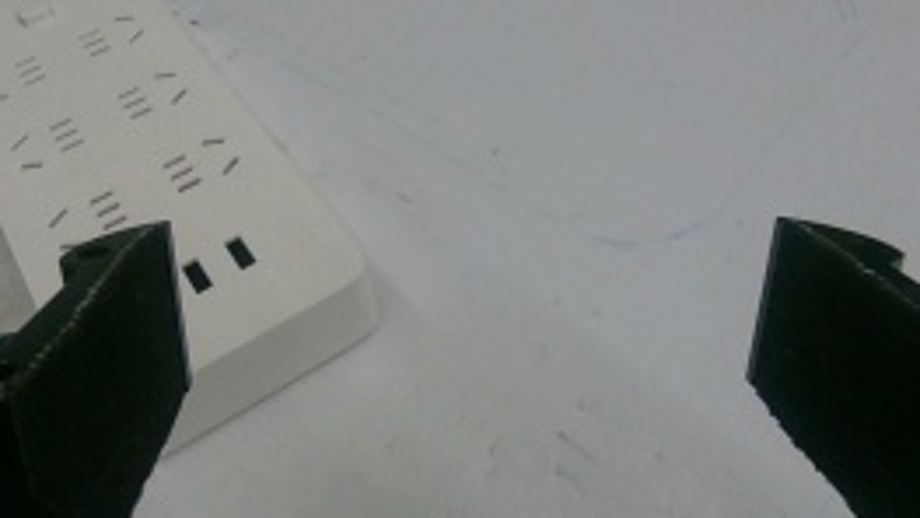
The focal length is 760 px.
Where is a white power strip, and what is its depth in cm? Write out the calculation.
Pixel: (113, 134)
Edges: (25, 274), (239, 105)
Size in the image = sqrt((239 - 25)**2 + (274 - 105)**2) = 273 px
Real size ~ 8.7 cm
Depth = focal length * real size / size in the image = 760 * 8.7 / 273 = 24.2 cm
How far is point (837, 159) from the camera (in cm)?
26.0
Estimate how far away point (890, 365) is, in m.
0.082
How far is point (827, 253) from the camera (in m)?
0.092
